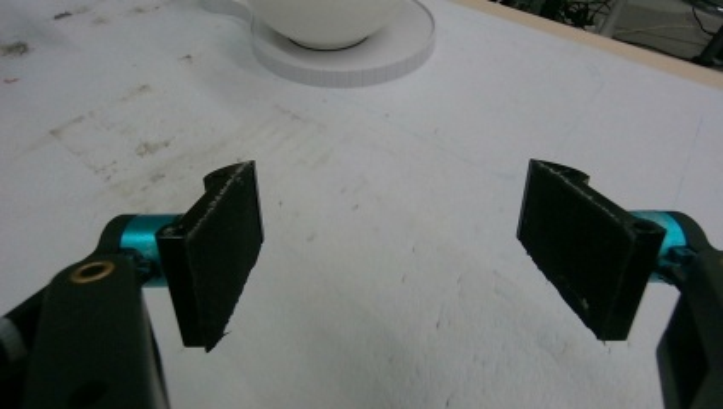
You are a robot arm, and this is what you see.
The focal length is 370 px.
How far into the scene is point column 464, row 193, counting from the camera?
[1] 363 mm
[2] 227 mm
2
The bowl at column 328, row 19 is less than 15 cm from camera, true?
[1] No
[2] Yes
1
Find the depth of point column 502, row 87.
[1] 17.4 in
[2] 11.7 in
2
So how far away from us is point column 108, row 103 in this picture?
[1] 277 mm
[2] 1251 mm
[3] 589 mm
1
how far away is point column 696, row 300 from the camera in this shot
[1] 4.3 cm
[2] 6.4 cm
2
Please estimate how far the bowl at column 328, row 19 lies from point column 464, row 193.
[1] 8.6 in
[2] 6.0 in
2
